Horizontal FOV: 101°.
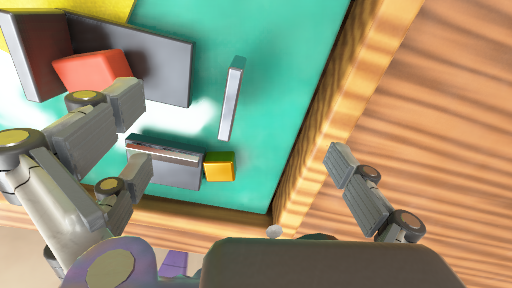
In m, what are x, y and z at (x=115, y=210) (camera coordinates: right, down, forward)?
(-0.073, 0.035, 0.110)

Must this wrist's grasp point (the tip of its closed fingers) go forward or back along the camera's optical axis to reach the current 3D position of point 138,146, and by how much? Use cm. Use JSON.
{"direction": "forward", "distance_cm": 5.2}

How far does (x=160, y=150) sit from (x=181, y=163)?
0.024m

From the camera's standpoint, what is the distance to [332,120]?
0.186 meters

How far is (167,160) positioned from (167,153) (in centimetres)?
1.2

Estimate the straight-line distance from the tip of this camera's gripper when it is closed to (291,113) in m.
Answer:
0.076

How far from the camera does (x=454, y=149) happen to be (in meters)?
0.263

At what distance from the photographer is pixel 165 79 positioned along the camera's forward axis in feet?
0.579

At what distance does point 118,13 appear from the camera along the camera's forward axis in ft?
0.528

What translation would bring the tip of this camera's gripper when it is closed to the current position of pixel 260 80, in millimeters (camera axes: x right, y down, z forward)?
(13, -57, 38)

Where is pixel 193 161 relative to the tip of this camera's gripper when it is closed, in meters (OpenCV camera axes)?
(-0.053, 0.018, 0.057)

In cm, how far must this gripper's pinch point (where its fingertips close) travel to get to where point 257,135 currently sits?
7.0

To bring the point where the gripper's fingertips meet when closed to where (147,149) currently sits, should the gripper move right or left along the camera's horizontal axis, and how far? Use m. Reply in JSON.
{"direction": "left", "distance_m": 0.096}

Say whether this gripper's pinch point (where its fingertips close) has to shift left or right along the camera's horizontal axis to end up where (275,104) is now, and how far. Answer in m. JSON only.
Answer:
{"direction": "right", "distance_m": 0.028}

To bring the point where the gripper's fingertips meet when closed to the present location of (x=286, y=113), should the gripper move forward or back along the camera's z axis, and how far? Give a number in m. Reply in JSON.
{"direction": "forward", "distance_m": 0.055}

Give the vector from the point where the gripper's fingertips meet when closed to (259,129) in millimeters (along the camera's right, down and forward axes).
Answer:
(13, -14, 65)

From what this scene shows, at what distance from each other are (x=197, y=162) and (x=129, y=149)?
0.214 feet

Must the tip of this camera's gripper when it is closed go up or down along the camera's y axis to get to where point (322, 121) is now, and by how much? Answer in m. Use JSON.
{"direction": "up", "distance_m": 0.020}

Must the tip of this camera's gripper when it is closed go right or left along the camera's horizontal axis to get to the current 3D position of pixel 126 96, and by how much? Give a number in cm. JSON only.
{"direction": "left", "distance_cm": 5.6}

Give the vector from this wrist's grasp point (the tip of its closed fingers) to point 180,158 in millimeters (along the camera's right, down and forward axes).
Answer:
(-65, 15, 55)
